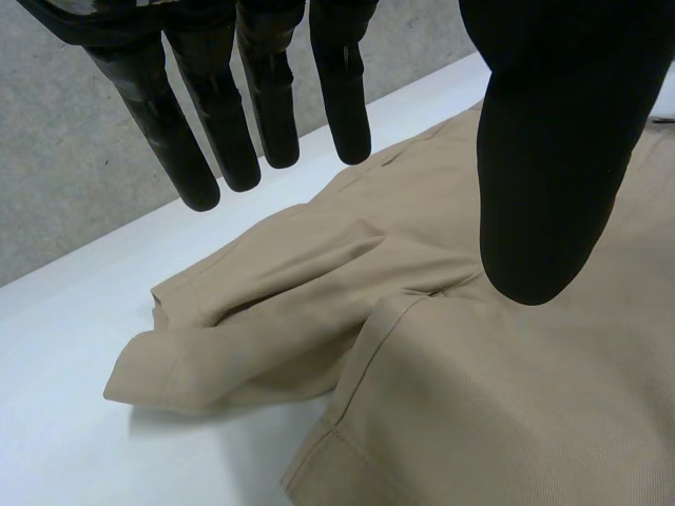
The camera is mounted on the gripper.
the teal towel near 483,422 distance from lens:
no teal towel in view
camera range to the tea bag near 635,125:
tea bag not found
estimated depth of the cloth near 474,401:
160 millimeters
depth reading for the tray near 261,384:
not in the image
